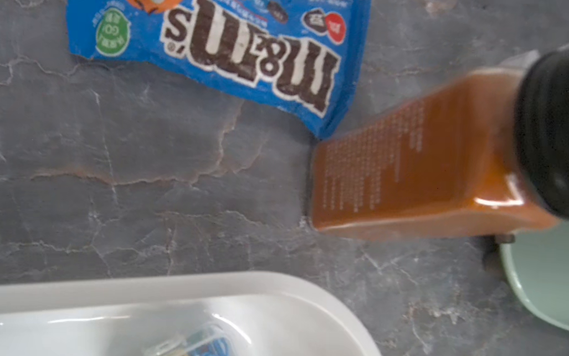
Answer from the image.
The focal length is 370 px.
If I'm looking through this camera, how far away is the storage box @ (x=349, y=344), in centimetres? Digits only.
12.2
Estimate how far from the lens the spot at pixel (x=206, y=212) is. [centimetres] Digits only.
16.5
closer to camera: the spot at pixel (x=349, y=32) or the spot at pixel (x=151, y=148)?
spot at pixel (x=151, y=148)
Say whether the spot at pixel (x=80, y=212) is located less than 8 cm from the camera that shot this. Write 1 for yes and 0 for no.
0
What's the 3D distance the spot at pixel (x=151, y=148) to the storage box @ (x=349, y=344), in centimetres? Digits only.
10.6
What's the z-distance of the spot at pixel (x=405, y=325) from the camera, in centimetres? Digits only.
21.3
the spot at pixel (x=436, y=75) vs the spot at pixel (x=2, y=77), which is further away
spot at pixel (x=436, y=75)
